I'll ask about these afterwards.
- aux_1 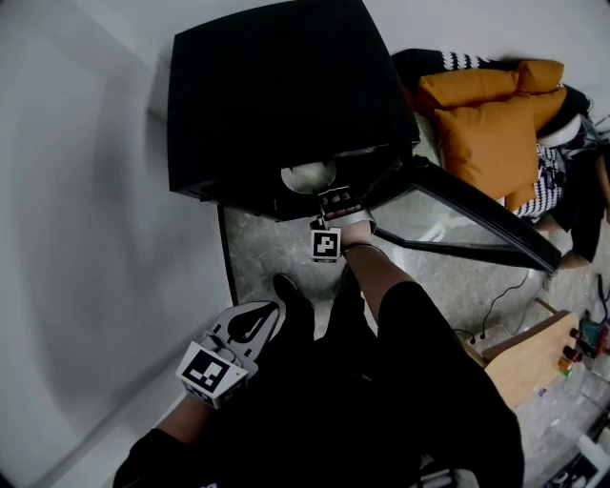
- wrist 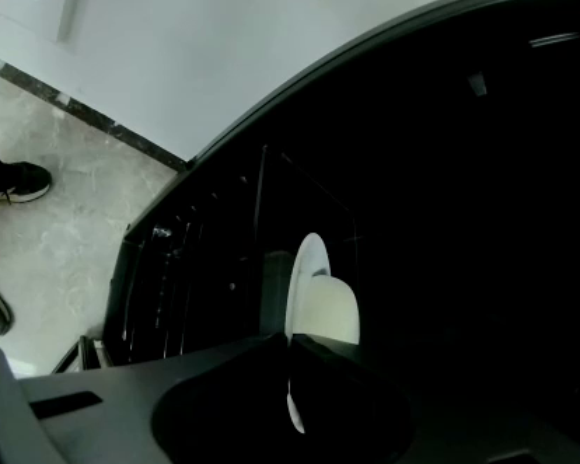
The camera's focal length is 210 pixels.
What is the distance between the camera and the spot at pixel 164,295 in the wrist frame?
Somewhere near 55.1 centimetres.
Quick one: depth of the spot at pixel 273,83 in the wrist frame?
It's roughly 44.8 centimetres from the lens.
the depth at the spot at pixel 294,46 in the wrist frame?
It's roughly 36.9 centimetres from the lens.
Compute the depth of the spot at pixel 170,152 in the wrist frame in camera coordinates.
Roughly 66.0 centimetres.
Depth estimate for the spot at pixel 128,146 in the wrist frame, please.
I'd say 62.4 centimetres.
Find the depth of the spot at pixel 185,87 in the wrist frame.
45.2 centimetres or so.
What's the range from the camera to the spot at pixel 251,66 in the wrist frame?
The depth is 41.1 centimetres.
